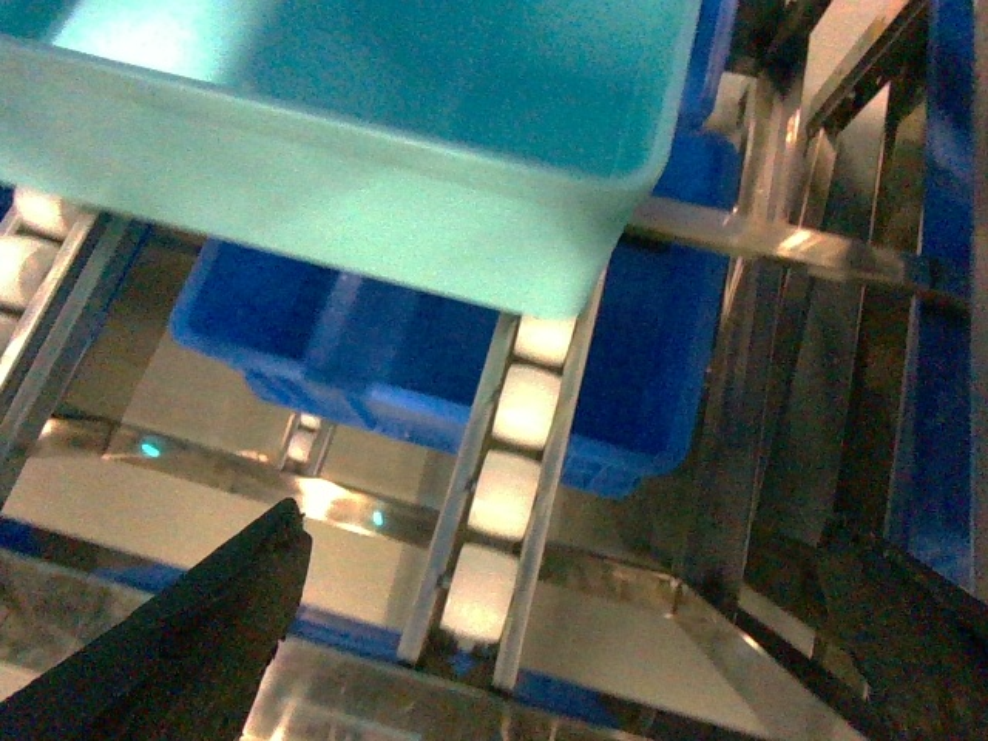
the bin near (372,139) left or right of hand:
left
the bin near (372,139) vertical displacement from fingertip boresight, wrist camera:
up: 48 millimeters
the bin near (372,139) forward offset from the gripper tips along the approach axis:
70 millimeters
